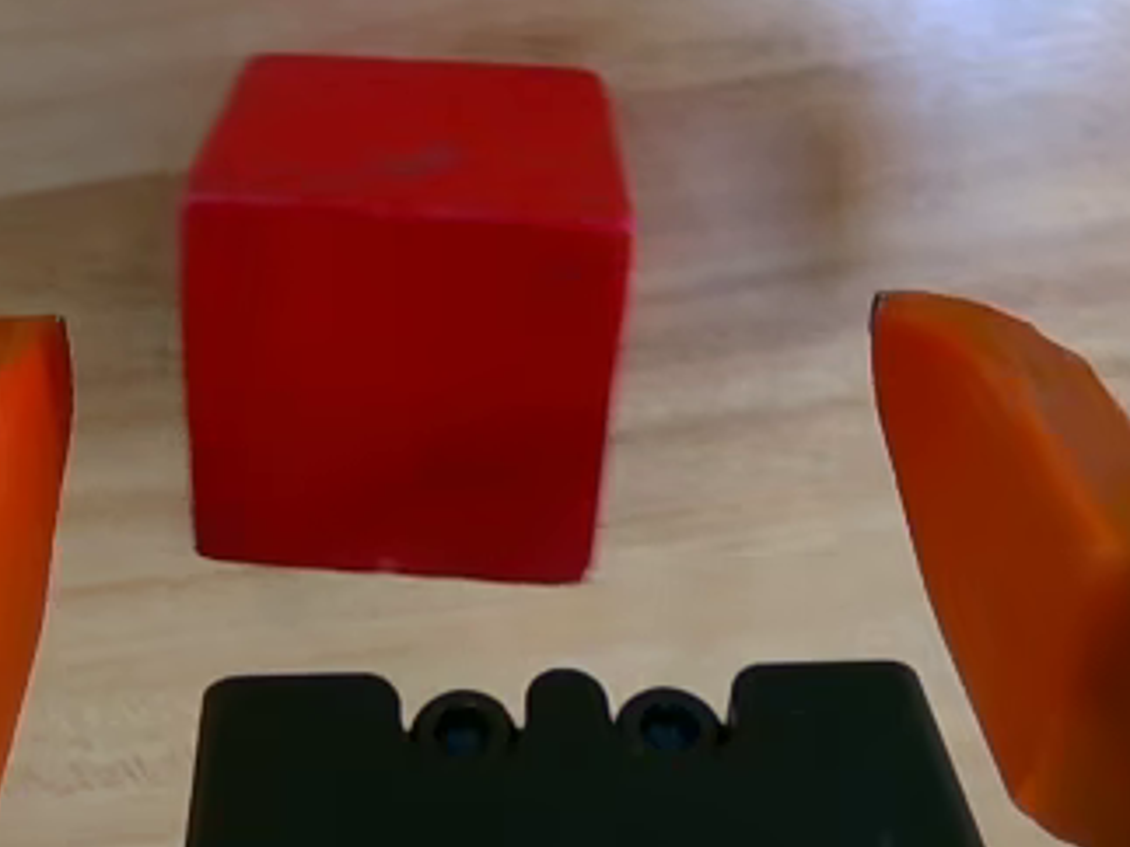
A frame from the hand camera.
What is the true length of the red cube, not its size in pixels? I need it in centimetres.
Roughly 5.4 cm.
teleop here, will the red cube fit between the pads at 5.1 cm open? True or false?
True.
